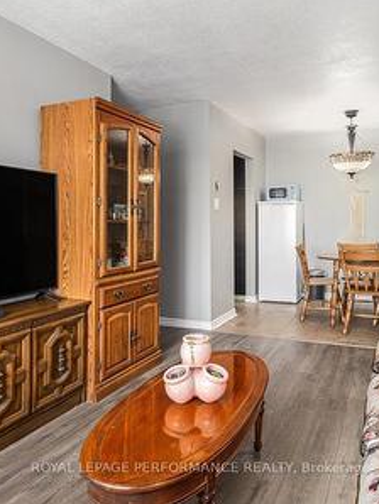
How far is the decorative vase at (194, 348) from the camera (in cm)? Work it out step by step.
Endpoints: (195, 333), (195, 368)
Actual size ≈ 15.1 cm
Apparent size = 368 − 333 = 35 px
Focal length ≈ 420 px
Distance from the camera = focal length × actual size / apparent size = 420 × 15.1 / 35 = 181.2 cm
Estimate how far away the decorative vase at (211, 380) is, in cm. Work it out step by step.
Endpoints: (210, 363), (210, 403)
Actual size ≈ 16.3 cm
Apparent size = 403 − 363 = 40 px
Distance from the camera = focal length × actual size / apparent size = 420 × 16.3 / 40 = 171.2 cm
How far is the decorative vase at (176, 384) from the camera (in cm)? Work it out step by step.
Endpoints: (178, 364), (178, 403)
Actual size ≈ 15.9 cm
Apparent size = 403 − 364 = 39 px
Distance from the camera = focal length × actual size / apparent size = 420 × 15.9 / 39 = 171.2 cm
